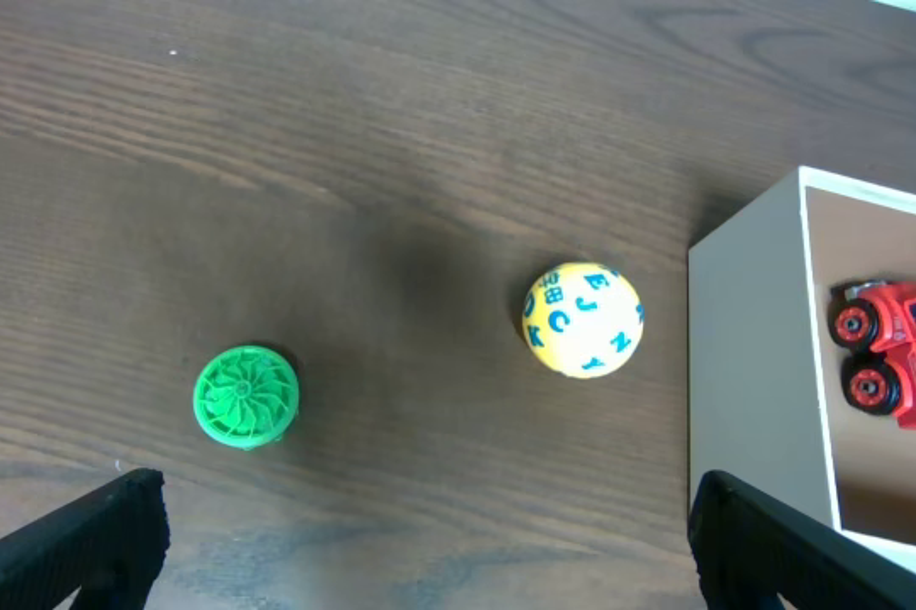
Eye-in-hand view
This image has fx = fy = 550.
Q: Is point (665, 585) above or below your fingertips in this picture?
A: below
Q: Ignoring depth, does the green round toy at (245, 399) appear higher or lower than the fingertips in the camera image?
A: higher
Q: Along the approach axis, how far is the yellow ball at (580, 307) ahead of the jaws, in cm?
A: 18.4 cm
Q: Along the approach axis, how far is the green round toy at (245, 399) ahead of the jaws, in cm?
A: 15.6 cm
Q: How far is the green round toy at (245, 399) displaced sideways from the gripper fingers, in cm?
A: 8.8 cm to the left
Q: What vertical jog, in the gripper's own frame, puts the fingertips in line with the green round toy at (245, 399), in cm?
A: 9.2 cm down
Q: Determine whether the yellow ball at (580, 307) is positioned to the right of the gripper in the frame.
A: yes
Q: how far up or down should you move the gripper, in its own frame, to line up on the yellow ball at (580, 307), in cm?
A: 5.4 cm down
